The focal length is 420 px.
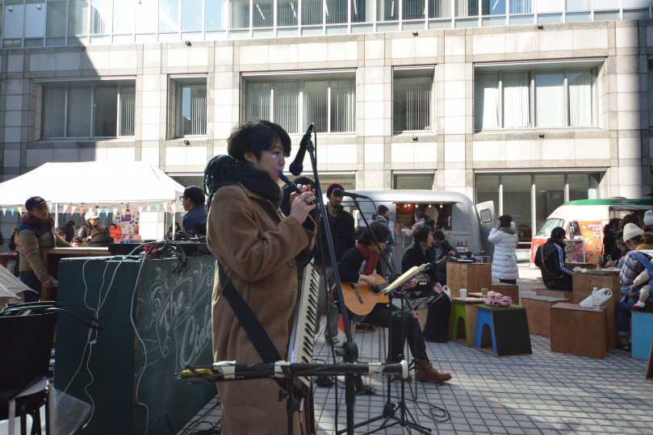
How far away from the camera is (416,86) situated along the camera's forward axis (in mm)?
17548

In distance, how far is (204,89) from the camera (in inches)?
727

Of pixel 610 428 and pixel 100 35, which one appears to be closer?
pixel 610 428

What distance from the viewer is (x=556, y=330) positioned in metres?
6.24

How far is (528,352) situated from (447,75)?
1313cm

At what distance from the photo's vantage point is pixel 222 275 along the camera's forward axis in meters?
1.94

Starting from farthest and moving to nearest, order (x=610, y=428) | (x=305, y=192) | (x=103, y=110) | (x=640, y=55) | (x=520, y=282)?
(x=103, y=110) > (x=640, y=55) > (x=520, y=282) > (x=610, y=428) > (x=305, y=192)

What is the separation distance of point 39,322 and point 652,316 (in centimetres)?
693

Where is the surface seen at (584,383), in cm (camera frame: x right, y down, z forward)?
(302, 195, 491)

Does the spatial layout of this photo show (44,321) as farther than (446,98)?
No

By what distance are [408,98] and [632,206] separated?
8.90 metres

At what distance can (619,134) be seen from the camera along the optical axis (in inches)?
627

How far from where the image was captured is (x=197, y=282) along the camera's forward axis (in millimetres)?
3905

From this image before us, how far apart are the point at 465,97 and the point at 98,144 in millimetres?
15491

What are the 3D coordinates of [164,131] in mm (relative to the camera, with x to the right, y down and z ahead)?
(-6843, -3643, 17745)

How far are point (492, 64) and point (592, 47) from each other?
3.71 m

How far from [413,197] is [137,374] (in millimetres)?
11112

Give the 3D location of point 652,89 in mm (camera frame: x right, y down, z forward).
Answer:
(12981, -5108, 16726)

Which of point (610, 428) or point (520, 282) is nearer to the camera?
point (610, 428)

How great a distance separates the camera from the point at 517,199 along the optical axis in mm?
17134

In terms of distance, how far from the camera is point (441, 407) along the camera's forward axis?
13.9ft

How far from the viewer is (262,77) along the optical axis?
17993mm

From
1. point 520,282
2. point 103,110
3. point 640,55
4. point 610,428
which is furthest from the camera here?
point 103,110
